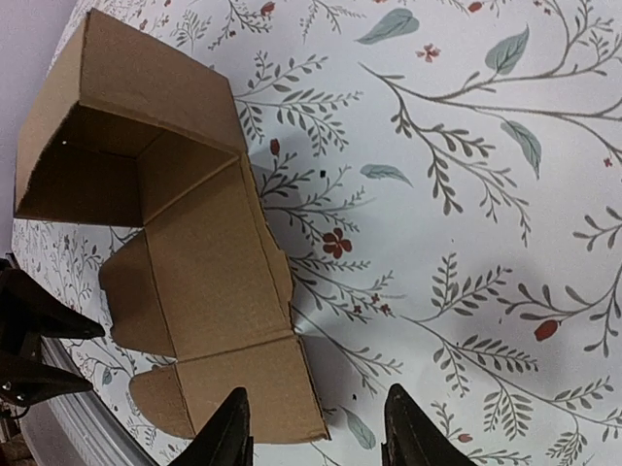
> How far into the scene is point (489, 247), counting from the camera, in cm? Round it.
12 centimetres
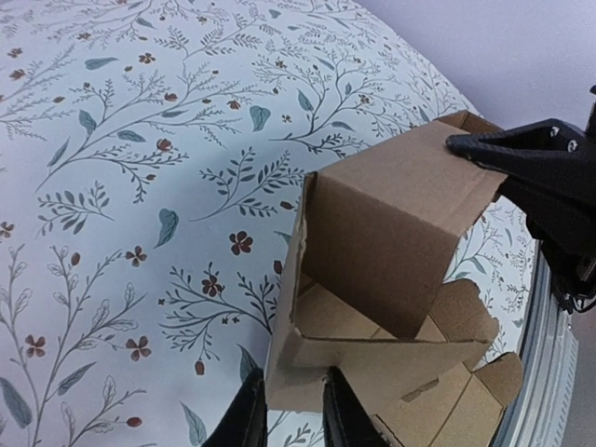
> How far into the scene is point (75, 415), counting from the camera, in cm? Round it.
12 centimetres
